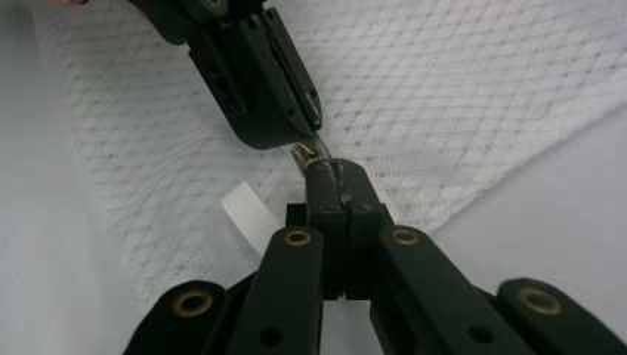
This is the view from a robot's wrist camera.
distance from camera to point (24, 161)?

13 cm

how far away is point (130, 224) from the camera in this shot

12 cm

How far does the camera sit from point (21, 170)?

13 cm

